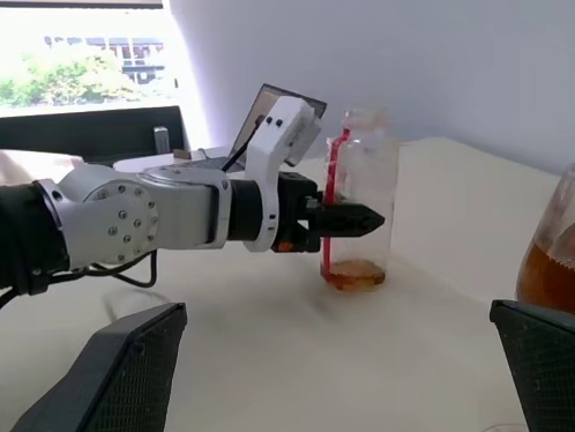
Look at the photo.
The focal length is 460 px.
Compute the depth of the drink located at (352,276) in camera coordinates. Roughly 40.8 cm from the viewpoint.
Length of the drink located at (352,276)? 5.6 cm end to end.
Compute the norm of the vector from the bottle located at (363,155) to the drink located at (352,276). Close to 10.8 cm.
